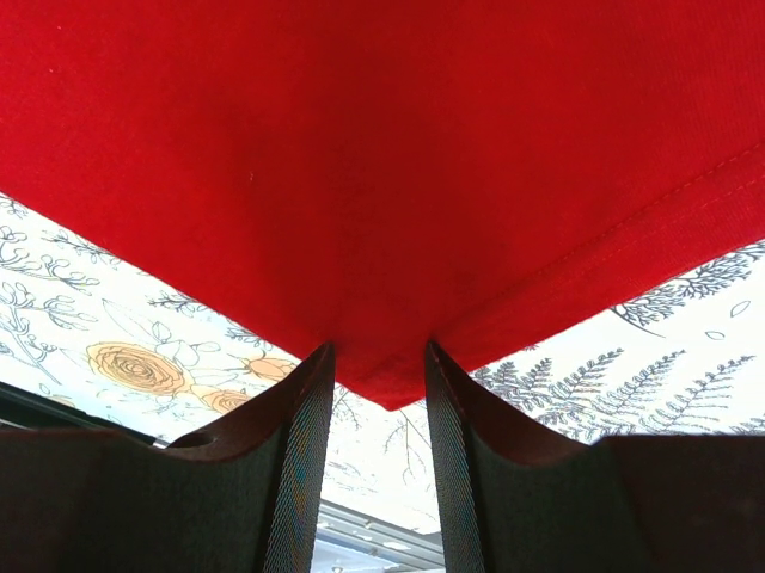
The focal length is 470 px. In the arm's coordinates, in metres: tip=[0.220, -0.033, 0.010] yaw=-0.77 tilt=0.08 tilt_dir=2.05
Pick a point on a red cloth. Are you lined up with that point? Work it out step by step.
Red cloth: pixel (375, 178)
Where the gripper would land: (378, 351)
Error right in the image ~ 0.000 m
Error up in the image ~ 0.064 m
Image right, in the arm's axes = (cos(yaw), sin(yaw)) = (cos(-0.77), sin(-0.77)) = (0.718, -0.696)
Image up, in the arm's axes = (-sin(yaw), cos(yaw)) = (0.696, 0.718)
Move = error right * image right + error up * image up = 0.000 * (0.718, -0.696) + 0.064 * (0.696, 0.718) = (0.045, 0.046) m
Target = tip + move = (0.220, -0.033) + (0.045, 0.046) = (0.265, 0.013) m
Distance to move = sqrt(0.045**2 + 0.046**2) = 0.064 m
Lined up (within 0.02 m)? 0.064 >= 0.02, so no
